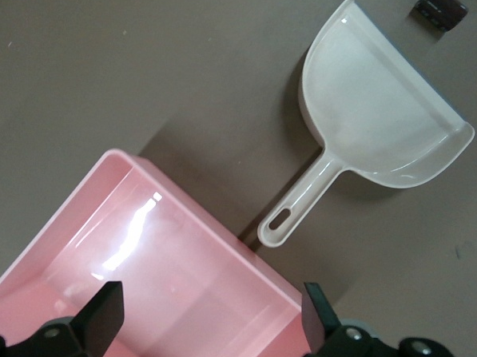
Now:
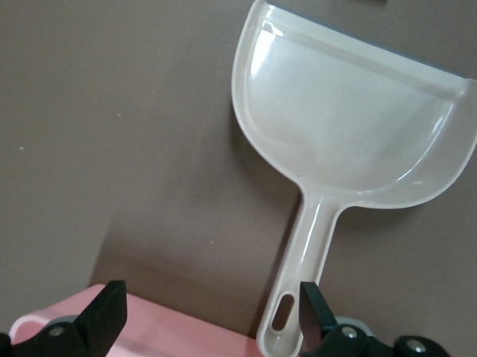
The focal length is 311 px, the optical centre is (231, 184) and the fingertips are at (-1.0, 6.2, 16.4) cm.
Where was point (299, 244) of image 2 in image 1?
[306, 183]
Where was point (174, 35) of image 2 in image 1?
out of view
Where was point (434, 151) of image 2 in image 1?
[419, 162]
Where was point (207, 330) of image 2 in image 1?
[213, 219]
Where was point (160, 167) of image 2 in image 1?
[223, 93]
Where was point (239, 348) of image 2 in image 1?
[232, 237]
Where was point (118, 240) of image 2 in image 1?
[170, 133]
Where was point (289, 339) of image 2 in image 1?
[277, 237]
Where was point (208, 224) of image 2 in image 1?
[242, 148]
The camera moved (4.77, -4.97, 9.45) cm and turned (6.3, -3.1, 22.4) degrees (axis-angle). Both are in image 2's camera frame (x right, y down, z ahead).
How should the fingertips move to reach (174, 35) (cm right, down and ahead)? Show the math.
Match in image 1: out of view, so can't triangulate
Depth ≈ 31.3 cm
Right of the camera ≈ -5.8 cm
Down from the camera ≈ -15.2 cm
From the fingertips = (right, down, depth) - fingertips = (-5.8, -15.2, 31.3) - (-1.0, 6.2, 16.4) = (-4.8, -21.4, 14.9) cm
Between the fingers? no
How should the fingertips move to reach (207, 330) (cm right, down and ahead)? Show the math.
Match in image 1: (213, 219)
Lens distortion: small
With the camera's turn undone = (213, 219) rotated by (-6.3, 3.1, -22.4) degrees = (251, 254)
Disparity in y = 254 - 330 = -76 px
Pixels from centre = 254 - 184 = 70 px
Depth = (focal length × move down - pixels from centre × move ahead) / disparity = (311 × (-4.97) - 70 × 9.45) / (-76) = (-1545.67 - 661.5) / (-76) = -2207.17 / (-76) = 29.0 cm
Right of the camera = (x - centre x) × depth / focal length = (207 - 231) × 29.0 / 311 = -2.2 cm
Down from the camera = (y - centre y) × depth / focal length = (330 - 184) × 29.0 / 311 = 13.6 cm
From the fingertips = (right, down, depth) - fingertips = (-2.2, 13.6, 29.0) - (-1.0, 6.2, 16.4) = (-1.2, 7.4, 12.6) cm
Between the fingers? no
